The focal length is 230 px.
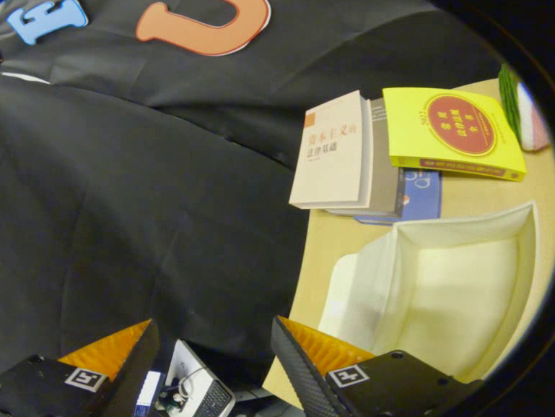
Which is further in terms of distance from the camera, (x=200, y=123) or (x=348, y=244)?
(x=200, y=123)

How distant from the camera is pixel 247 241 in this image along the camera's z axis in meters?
0.85

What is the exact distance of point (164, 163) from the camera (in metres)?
0.68

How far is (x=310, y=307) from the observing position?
0.49 metres

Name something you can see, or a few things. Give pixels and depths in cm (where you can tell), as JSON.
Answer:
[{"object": "wooden table", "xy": [328, 243], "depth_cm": 54.2}, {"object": "white storage box", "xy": [444, 287]}, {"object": "laptop", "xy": [203, 392], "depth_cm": 49.3}]

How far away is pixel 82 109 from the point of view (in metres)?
0.51

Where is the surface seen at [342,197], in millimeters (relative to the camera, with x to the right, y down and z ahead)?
(115, -22, 398)

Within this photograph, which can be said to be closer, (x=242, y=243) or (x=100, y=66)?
(x=100, y=66)

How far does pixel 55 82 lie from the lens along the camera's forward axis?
417 mm

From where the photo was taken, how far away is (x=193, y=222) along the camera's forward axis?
2.444 feet

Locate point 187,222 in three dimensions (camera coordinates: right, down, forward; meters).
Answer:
(-0.299, 0.052, 0.735)

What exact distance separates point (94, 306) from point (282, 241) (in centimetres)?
77.9

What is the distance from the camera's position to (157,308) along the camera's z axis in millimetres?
692

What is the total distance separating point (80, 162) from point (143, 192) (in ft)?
0.85

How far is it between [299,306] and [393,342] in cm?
30.8

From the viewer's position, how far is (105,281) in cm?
58.5

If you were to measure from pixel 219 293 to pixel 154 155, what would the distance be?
616 mm
